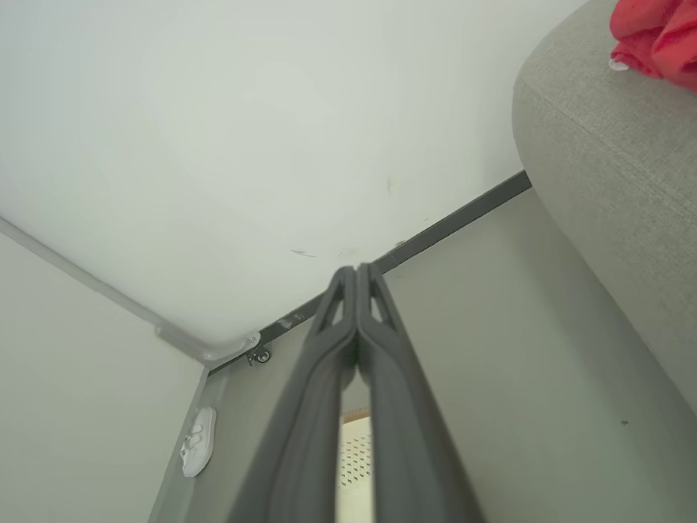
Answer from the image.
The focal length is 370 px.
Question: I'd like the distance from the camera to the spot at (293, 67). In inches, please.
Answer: 24.3 inches

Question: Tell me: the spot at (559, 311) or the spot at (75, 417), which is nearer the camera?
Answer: The spot at (559, 311)

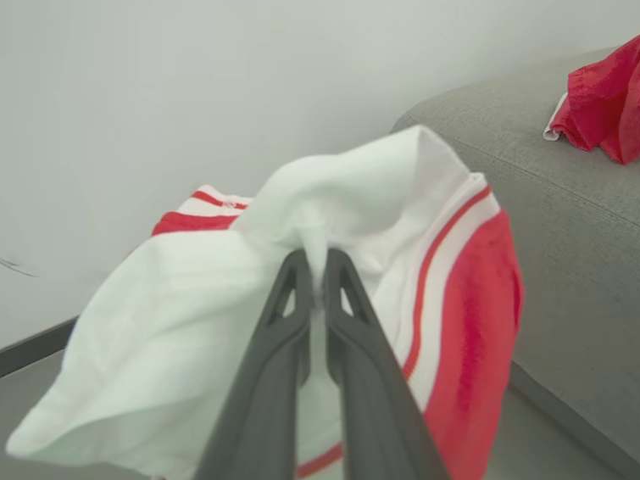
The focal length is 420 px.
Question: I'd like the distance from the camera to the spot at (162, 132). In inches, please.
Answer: 22.5 inches

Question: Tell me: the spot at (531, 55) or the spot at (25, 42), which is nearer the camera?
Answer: The spot at (25, 42)

